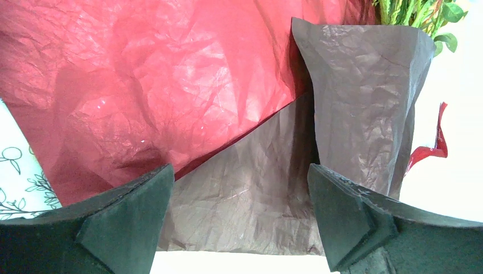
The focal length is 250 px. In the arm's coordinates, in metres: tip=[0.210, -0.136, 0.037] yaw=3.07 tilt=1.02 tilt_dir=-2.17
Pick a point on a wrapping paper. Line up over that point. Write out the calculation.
Wrapping paper: at (141, 80)
Going straight down, the gripper lands at: (213, 165)
Gap right in the picture ≈ -0.048 m
Gap up in the picture ≈ 0.053 m
Picture right, in the arm's axes = (cos(yaw), sin(yaw)) = (cos(3.07), sin(3.07)) = (-0.997, 0.072)
Picture up, in the arm's axes = (-sin(yaw), cos(yaw)) = (-0.072, -0.997)
Move = gap right × picture right + gap up × picture up = -0.048 × (-0.997, 0.072) + 0.053 × (-0.072, -0.997) = (0.044, -0.056) m
Target = tip + move = (0.210, -0.136) + (0.044, -0.056) = (0.254, -0.192) m
Length of the move = √(0.044² + (-0.056)²) = 0.071 m
Lined up before moving (within 0.02 m)? 0.071 ≥ 0.02, so no
